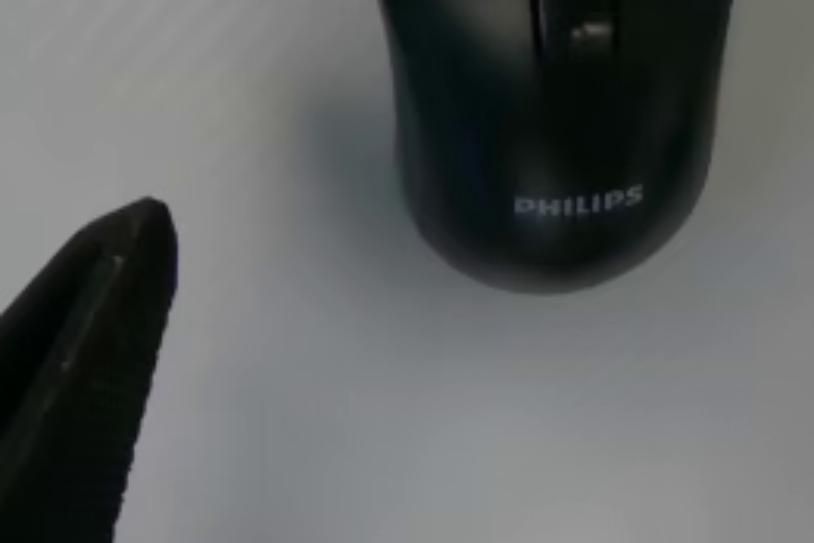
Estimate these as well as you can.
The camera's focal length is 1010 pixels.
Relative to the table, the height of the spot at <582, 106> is 0.04 meters.
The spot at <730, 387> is 0.00 meters above the table.
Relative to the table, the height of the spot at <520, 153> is 0.03 meters.
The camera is 0.17 meters above the table.
